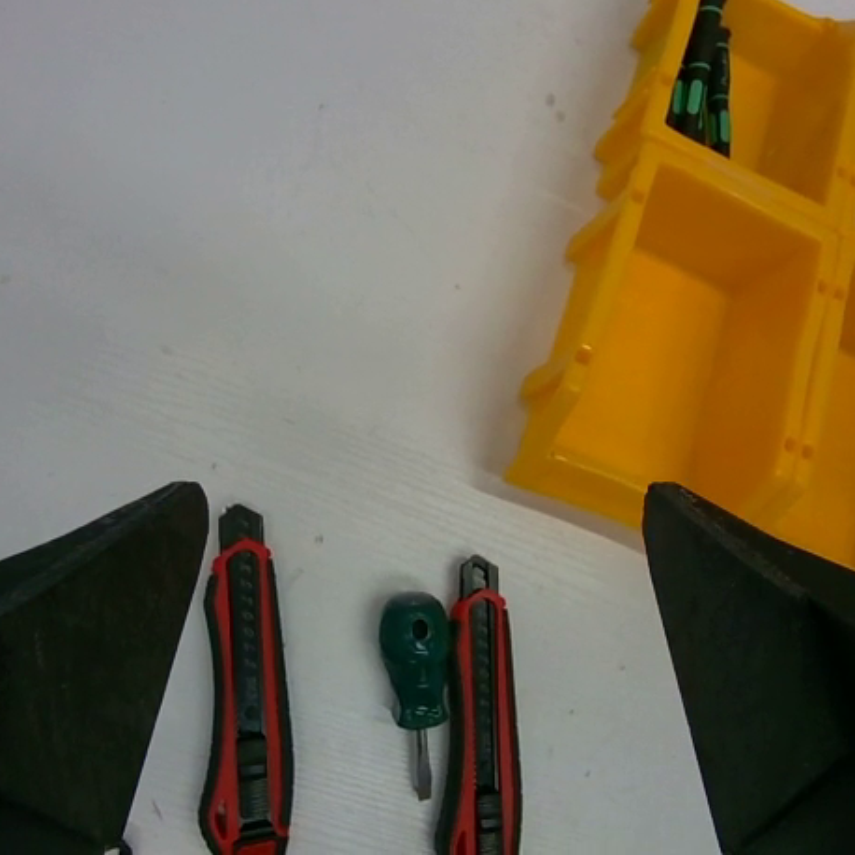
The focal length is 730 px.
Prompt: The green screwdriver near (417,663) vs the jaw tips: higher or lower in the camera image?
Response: lower

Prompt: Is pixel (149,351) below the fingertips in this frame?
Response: no

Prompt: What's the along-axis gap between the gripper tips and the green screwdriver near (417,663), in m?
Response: 0.039m

